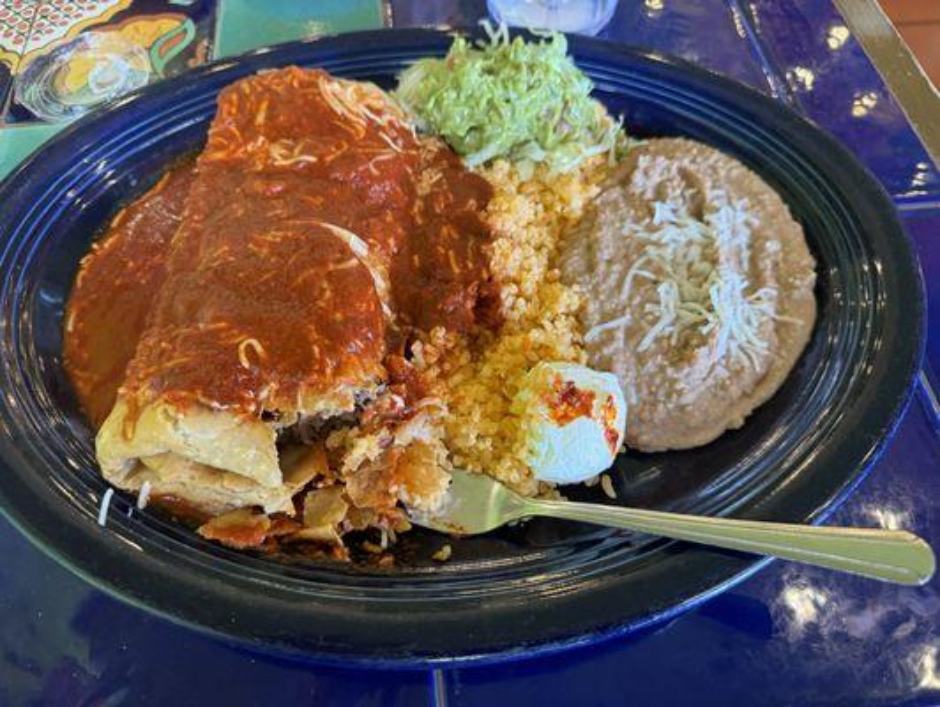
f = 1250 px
Q: Give me the depth of the sour cream dollop. (in inches) Roughly is fine. Number only.
A: 16
Q: What size is the fork handle along its longest edge, in inches? Roughly is fine. Number only.
A: 5
Q: How far is the shredded lettuce from me, looking through this camera, in inches? Roughly is fine. Number only.
A: 19
Q: length the shredded lettuce please
(in inches) Roughly is fine. Number only.
A: 4
